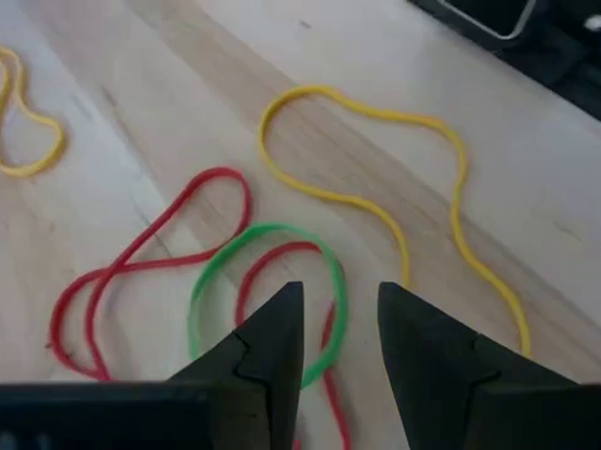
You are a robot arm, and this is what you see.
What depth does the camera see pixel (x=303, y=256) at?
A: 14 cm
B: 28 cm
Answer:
A
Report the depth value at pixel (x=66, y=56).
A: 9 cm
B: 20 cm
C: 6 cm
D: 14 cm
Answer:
B
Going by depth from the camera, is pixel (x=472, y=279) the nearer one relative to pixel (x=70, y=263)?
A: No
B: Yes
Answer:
B
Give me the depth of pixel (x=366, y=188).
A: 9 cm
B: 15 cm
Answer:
B
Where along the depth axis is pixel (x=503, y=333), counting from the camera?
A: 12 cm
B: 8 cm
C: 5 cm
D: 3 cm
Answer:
A
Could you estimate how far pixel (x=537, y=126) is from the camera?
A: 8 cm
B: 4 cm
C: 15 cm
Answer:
C
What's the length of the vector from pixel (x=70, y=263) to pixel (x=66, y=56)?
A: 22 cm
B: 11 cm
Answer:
B
